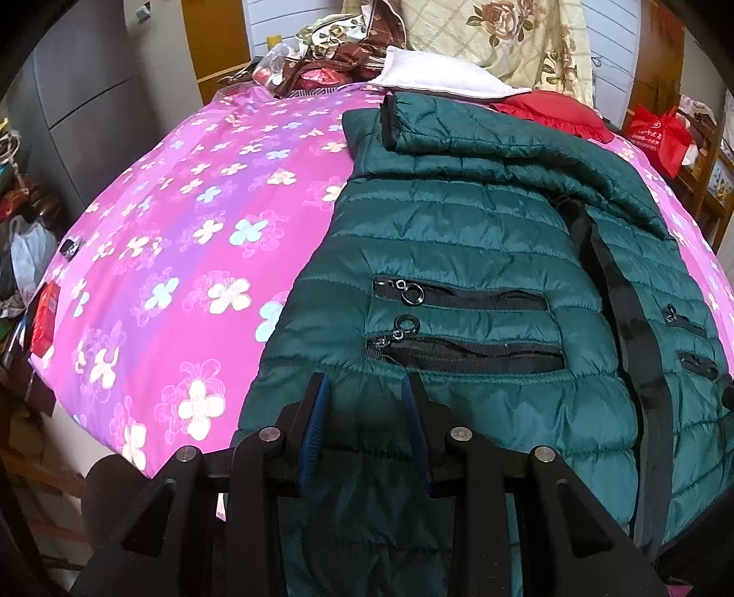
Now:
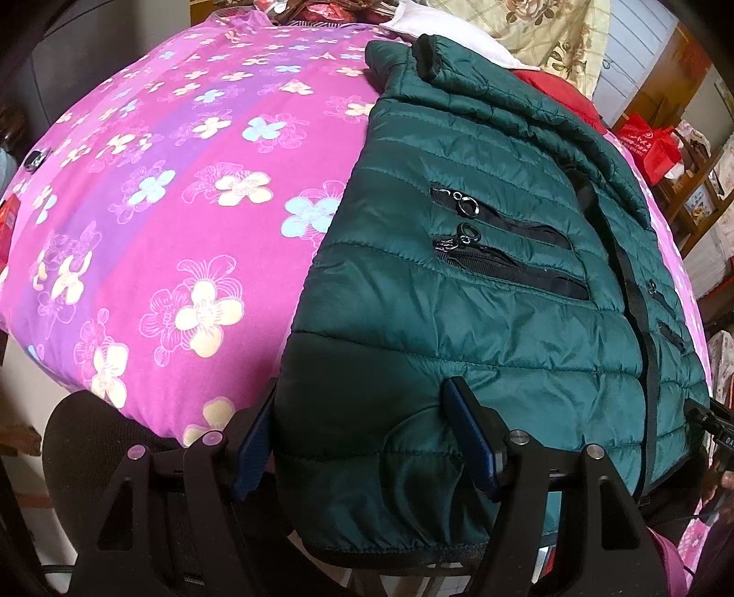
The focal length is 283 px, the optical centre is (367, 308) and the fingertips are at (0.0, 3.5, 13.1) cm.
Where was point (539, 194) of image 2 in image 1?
[513, 249]
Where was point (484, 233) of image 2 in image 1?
[428, 321]
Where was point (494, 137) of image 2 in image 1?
[463, 195]
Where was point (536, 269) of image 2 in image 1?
[494, 346]
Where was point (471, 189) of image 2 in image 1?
[421, 270]
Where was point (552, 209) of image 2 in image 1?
[525, 265]
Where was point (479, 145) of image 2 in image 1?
[440, 213]
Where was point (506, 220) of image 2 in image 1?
[463, 295]
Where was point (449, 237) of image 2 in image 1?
[385, 333]
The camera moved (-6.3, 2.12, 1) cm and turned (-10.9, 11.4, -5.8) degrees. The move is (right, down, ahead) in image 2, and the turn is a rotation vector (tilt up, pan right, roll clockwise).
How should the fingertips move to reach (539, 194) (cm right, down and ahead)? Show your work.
Same point in image 1: (513, 249)
Lens distortion: too large to triangulate
Estimated depth ~ 18.3 cm
Right of the camera ~ 13.9 cm
Down from the camera ~ -9.2 cm
Offset = (right, down, depth) - fingertips = (13.9, -9.2, 18.3) - (0.0, 3.5, 13.1) = (13.9, -12.7, 5.2) cm
Would closing now pinch that exact spot? no
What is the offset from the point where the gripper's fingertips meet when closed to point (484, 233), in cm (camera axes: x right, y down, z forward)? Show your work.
Same point in image 1: (428, 321)
Lens distortion: too large to triangulate
Estimated depth ~ 14.6 cm
Right of the camera ~ 6.6 cm
Down from the camera ~ -4.2 cm
Offset = (right, down, depth) - fingertips = (6.6, -4.2, 14.6) - (0.0, 3.5, 13.1) = (6.6, -7.7, 1.5) cm
Would closing now pinch that exact spot? no
